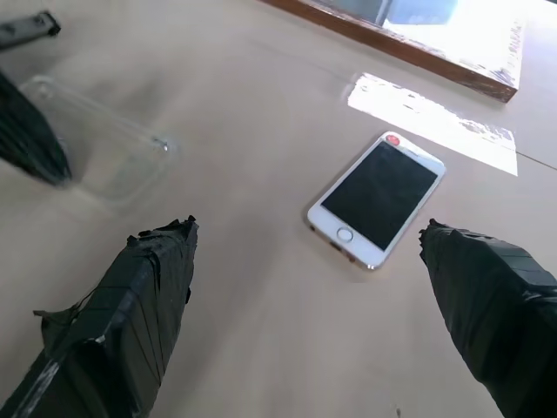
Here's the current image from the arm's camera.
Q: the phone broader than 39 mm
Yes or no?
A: Yes.
